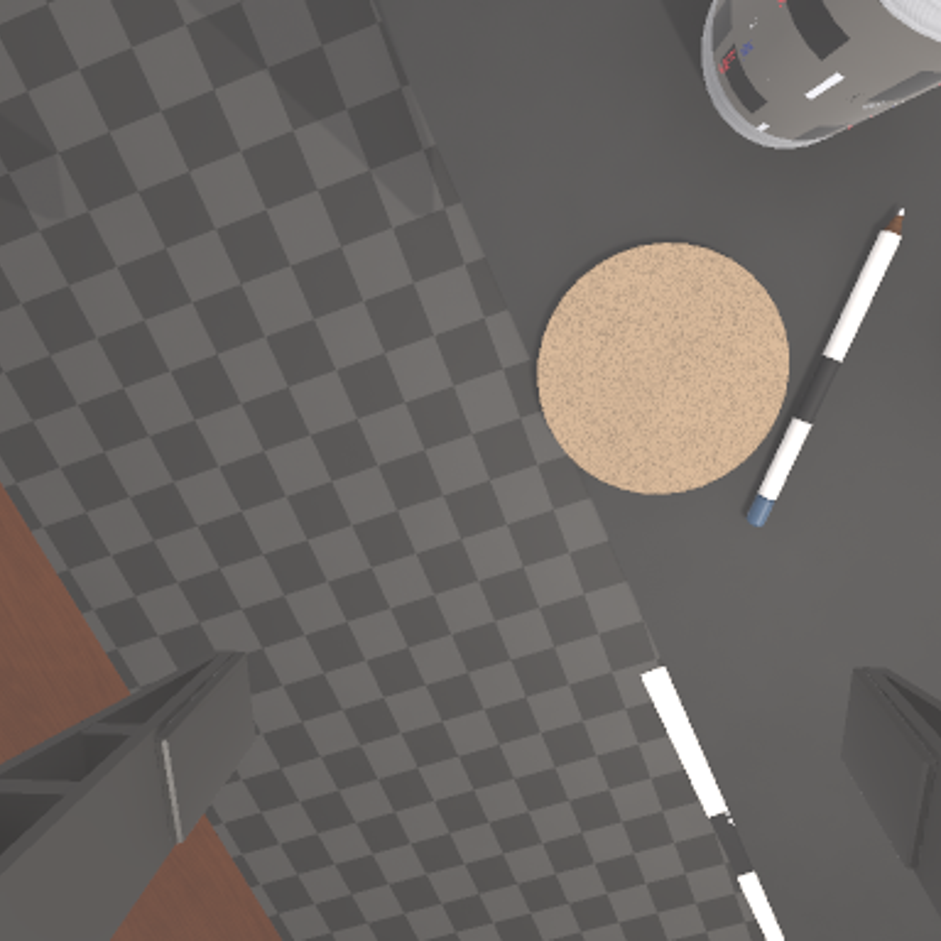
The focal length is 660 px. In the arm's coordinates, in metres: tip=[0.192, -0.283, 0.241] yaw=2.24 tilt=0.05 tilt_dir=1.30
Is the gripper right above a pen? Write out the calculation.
Pen: at (827, 368)
Going straight down, the gripper lands at: (548, 438)
Offset right in the picture ≈ 0.104 m
Offset up in the picture ≈ 0.030 m
Picture right, in the arm's axes = (cos(yaw), sin(yaw)) = (cos(2.24), sin(2.24)) = (-0.620, 0.784)
Picture up, in the arm's axes = (-sin(yaw), cos(yaw)) = (-0.784, -0.620)
Move = offset right × picture right + offset up × picture up = 0.104 × (-0.620, 0.784) + 0.030 × (-0.784, -0.620) = (-0.088, 0.063) m
Goal = tip + move = (0.192, -0.283) + (-0.088, 0.063) = (0.104, -0.220) m
Length of the move = √((-0.088)² + 0.063²) = 0.108 m
Lined up (within 0.02 m)? 0.108 ≥ 0.02, so no
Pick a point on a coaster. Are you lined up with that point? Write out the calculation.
Coaster: at (662, 368)
Going straight down, the gripper lands at: (548, 438)
Offset right in the picture ≈ 0.043 m
Offset up in the picture ≈ 0.029 m
Picture right, in the arm's axes = (cos(yaw), sin(yaw)) = (cos(2.24), sin(2.24)) = (-0.620, 0.784)
Picture up, in the arm's axes = (-sin(yaw), cos(yaw)) = (-0.784, -0.620)
Move = offset right × picture right + offset up × picture up = 0.043 × (-0.620, 0.784) + 0.029 × (-0.784, -0.620) = (-0.049, 0.016) m
Goal = tip + move = (0.192, -0.283) + (-0.049, 0.016) = (0.143, -0.267) m
Length of the move = √((-0.049)² + 0.016²) = 0.052 m
Lined up (within 0.02 m)? 0.052 ≥ 0.02, so no
